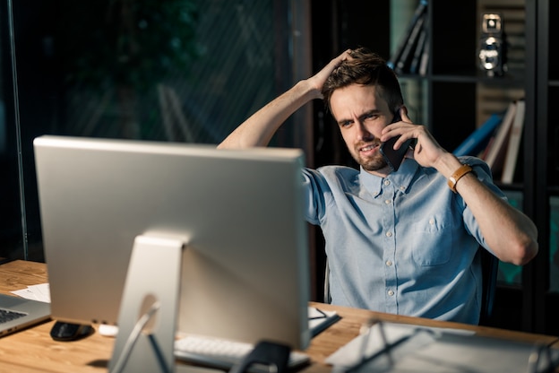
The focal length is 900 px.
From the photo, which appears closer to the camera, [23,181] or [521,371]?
[521,371]

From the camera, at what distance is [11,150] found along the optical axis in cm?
281

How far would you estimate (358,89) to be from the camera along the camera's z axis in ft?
7.50

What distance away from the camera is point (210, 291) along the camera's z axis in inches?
60.6

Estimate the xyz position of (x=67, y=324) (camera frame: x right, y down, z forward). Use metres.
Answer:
(-0.44, 0.29, 1.87)

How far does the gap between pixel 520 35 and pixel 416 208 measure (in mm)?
1711

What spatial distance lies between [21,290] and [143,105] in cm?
414

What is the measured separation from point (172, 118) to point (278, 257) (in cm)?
479

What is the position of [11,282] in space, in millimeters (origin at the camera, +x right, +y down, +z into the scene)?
(-692, 249, 2315)

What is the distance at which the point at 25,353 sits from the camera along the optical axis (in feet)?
5.90

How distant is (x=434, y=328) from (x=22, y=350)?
2.75ft

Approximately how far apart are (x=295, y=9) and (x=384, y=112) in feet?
4.79

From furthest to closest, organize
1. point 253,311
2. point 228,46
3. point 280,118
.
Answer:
1. point 228,46
2. point 280,118
3. point 253,311

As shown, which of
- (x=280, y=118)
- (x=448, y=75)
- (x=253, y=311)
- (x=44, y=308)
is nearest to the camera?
(x=253, y=311)

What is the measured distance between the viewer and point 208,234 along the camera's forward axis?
4.95 feet

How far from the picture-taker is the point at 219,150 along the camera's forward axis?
4.81 ft

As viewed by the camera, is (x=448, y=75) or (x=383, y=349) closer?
(x=383, y=349)

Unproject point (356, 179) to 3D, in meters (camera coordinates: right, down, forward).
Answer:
(0.21, -0.02, 2.38)

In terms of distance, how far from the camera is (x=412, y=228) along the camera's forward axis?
2211 mm

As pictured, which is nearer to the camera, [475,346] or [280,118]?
[475,346]

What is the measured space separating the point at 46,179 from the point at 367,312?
77cm

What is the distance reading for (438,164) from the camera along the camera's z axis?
83.7 inches

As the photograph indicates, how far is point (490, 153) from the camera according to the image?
3426 mm
